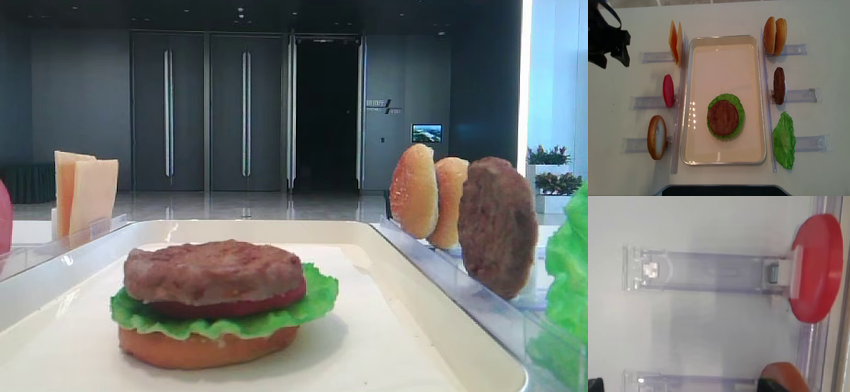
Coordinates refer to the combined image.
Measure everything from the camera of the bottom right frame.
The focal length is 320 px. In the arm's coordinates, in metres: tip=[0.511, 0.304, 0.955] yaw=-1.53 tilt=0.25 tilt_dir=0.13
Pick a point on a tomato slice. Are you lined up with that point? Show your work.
Tomato slice: at (818, 267)
Spot straight below the gripper: (681, 324)
Error right in the picture ≈ 0.097 m
Error up in the picture ≈ 0.050 m
Picture right, in the arm's axes = (cos(yaw), sin(yaw)) = (cos(-1.53), sin(-1.53)) = (0.041, -0.999)
Picture up, in the arm's axes = (-sin(yaw), cos(yaw)) = (0.999, 0.041)
Move = error right × picture right + error up × picture up = 0.097 × (0.041, -0.999) + 0.050 × (0.999, 0.041) = (0.054, -0.095) m
Goal = tip + move = (0.511, 0.304) + (0.054, -0.095) = (0.565, 0.209) m
Distance to move = √(0.054² + (-0.095)²) = 0.109 m
Lined up (within 0.02 m)? 0.109 ≥ 0.02, so no
